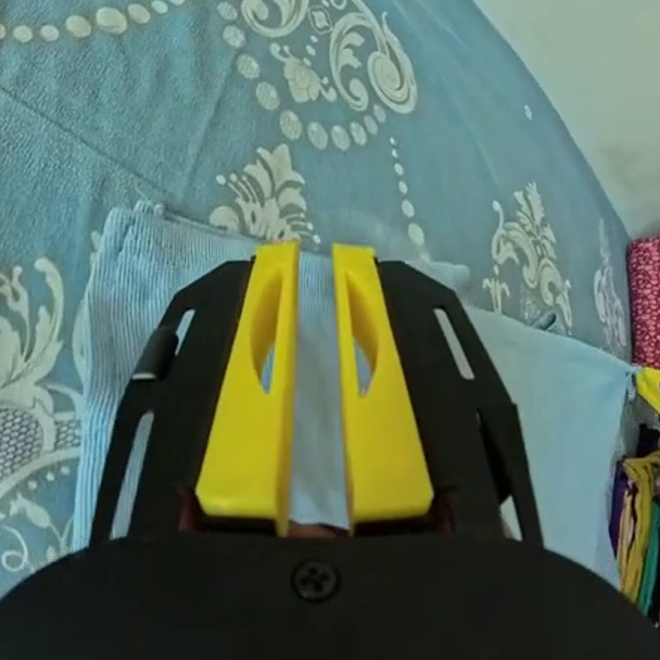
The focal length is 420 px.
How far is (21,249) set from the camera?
160 mm

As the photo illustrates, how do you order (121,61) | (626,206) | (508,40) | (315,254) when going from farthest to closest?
(626,206) → (508,40) → (315,254) → (121,61)

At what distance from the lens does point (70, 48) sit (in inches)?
6.68

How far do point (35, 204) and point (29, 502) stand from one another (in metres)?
0.141

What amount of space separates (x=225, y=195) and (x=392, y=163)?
0.571 ft

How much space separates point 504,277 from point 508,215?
0.089m

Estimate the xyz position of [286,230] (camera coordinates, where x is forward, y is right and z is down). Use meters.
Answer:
(0.264, -0.028, -0.064)

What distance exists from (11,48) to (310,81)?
0.716 feet

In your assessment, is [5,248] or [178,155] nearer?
[5,248]

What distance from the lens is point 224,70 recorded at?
0.780 feet

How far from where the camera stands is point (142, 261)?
20.6cm

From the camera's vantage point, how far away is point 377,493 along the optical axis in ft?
0.225

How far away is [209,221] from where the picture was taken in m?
0.228

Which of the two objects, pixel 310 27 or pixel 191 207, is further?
pixel 310 27

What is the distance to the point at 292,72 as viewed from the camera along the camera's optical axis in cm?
27.8

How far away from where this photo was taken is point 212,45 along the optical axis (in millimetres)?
231

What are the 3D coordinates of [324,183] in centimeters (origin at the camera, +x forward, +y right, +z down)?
(29.0, -0.4, -10.6)
